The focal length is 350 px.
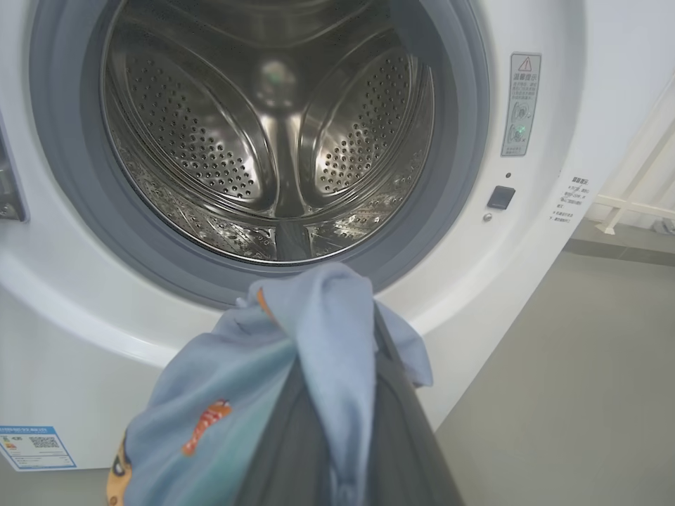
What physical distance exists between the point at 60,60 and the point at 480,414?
2.500 ft

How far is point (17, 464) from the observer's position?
411 millimetres

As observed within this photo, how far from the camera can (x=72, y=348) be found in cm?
31.7

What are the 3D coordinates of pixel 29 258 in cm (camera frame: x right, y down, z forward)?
(-24.0, 0.5, 27.5)

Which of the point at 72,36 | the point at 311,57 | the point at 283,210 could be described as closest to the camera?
the point at 72,36

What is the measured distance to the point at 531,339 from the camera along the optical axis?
88.1cm

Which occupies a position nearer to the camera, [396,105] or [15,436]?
[15,436]

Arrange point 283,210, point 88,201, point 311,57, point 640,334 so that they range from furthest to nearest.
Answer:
point 640,334 > point 283,210 > point 311,57 > point 88,201

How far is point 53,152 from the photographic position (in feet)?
0.764

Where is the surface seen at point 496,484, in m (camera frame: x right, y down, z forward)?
(0.259, 0.379, 0.551)

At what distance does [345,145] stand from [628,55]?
0.428 metres

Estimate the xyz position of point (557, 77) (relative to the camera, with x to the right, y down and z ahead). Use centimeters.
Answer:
(17.2, -13.7, 25.5)

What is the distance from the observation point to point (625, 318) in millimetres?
1047

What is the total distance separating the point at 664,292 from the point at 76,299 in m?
1.758

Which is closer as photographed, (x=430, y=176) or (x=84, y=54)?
(x=84, y=54)

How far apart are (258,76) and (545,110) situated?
40.8 centimetres

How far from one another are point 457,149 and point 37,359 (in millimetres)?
413

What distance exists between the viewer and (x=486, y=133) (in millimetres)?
279

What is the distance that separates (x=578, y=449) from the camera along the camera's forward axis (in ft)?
2.089

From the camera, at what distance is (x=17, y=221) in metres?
0.256

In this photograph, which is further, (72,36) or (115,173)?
(115,173)

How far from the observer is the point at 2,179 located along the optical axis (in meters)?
0.233

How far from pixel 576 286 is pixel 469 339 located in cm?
100.0
